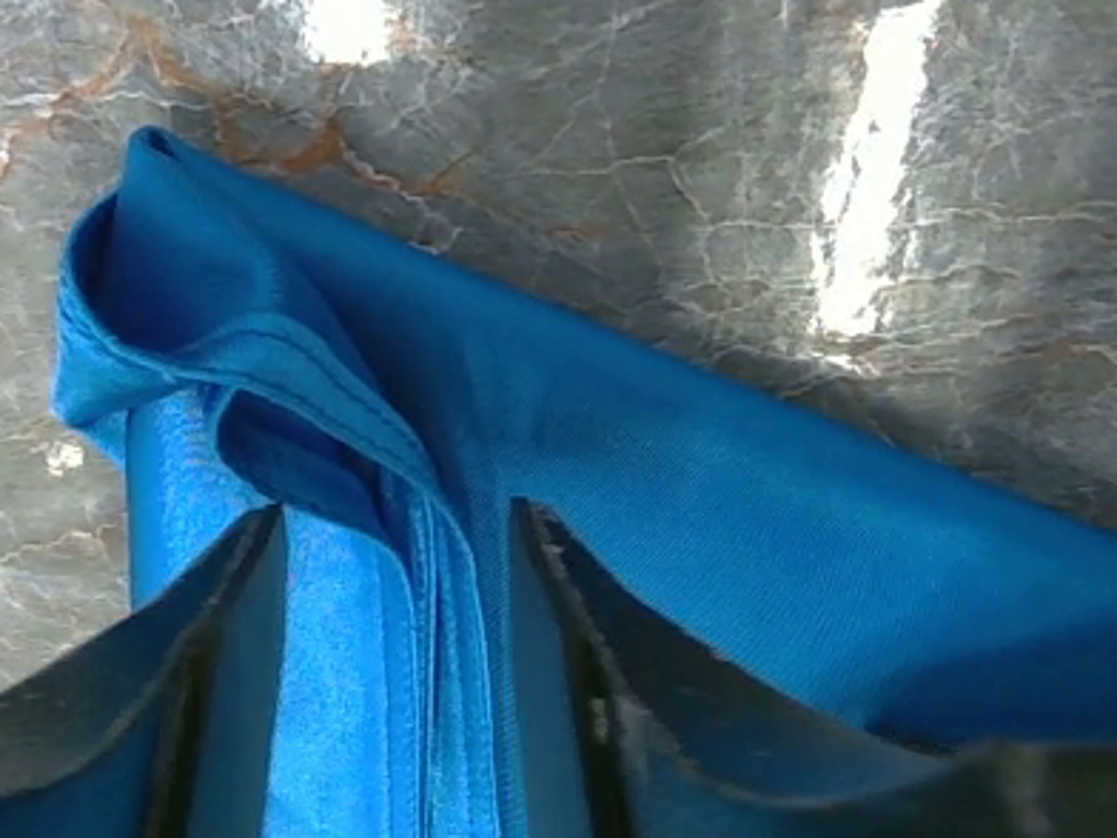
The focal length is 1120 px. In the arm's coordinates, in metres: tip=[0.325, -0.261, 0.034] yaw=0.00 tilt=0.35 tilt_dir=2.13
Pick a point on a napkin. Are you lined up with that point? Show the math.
Napkin: pixel (762, 534)
Where the gripper would land: (409, 486)
Offset right in the picture: about 0.050 m
Offset up in the picture: about -0.006 m
Picture right, in the arm's axes = (cos(yaw), sin(yaw)) = (cos(0.00), sin(0.00)) = (1.000, 0.000)
Picture up, in the arm's axes = (-sin(yaw), cos(yaw)) = (0.000, 1.000)
Move = offset right * picture right + offset up * picture up = 0.050 * (1.000, 0.000) + (-0.006) * (0.000, 1.000) = (0.050, -0.006) m
Target = tip + move = (0.325, -0.261) + (0.050, -0.006) = (0.375, -0.267) m
Length of the move = sqrt(0.050^2 + (-0.006)^2) = 0.050 m
Lined up (within 0.02 m)? 0.050 >= 0.02, so no
